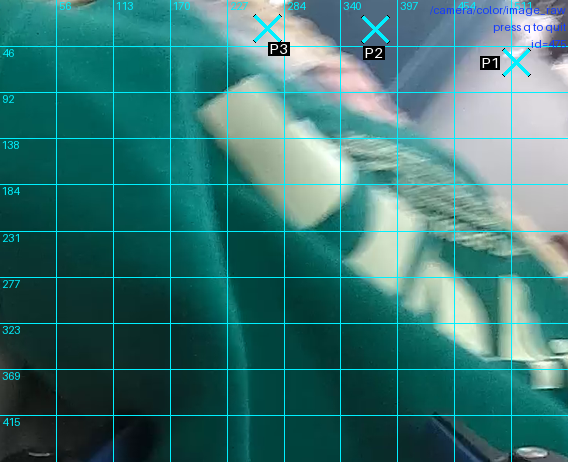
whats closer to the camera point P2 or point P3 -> point P3
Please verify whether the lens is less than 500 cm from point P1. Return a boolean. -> true
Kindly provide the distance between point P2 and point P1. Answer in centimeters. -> 106 cm
